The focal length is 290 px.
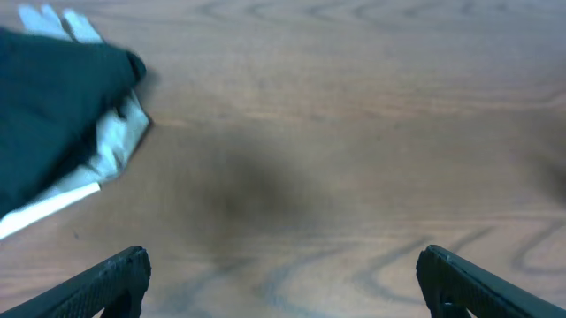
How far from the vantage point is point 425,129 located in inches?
16.88

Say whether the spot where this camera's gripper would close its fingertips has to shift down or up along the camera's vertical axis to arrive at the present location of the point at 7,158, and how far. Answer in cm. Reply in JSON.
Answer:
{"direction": "up", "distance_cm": 3.4}

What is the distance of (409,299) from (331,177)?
164 mm

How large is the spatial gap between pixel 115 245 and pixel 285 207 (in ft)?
0.635

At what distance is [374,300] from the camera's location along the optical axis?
310mm

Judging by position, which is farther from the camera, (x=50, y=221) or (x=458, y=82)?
(x=458, y=82)

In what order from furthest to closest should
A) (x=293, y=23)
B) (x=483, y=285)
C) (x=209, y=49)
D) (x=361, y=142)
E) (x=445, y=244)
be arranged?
(x=293, y=23) → (x=209, y=49) → (x=361, y=142) → (x=445, y=244) → (x=483, y=285)

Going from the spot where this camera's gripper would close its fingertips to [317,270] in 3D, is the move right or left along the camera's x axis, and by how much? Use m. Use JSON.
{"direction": "right", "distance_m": 0.036}

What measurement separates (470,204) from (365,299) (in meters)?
0.194

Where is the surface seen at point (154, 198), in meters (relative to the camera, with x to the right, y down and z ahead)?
(-0.156, 0.046, 0.341)

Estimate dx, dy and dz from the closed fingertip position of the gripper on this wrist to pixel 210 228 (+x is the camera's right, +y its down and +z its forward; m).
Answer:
(-0.085, 0.046, 0.235)

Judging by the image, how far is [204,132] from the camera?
1.281ft

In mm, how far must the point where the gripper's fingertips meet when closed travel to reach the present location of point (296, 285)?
239

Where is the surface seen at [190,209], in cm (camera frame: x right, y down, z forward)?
(-11.2, 6.0, 33.9)

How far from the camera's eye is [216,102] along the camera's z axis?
41.6 centimetres

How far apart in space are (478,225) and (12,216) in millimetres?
532

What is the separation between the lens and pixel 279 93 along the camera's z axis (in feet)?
1.426

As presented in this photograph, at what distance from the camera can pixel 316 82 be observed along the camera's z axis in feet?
1.481

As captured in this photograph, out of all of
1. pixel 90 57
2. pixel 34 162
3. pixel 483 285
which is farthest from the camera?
pixel 90 57

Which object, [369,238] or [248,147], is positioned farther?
[248,147]

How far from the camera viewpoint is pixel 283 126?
0.406 metres

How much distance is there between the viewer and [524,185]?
398mm

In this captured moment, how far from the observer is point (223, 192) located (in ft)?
1.158

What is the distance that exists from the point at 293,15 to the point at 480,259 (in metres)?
0.480

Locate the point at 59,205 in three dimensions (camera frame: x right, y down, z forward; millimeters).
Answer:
(-252, 51, 317)

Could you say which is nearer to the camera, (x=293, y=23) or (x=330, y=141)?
(x=330, y=141)

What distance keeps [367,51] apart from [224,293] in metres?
0.435
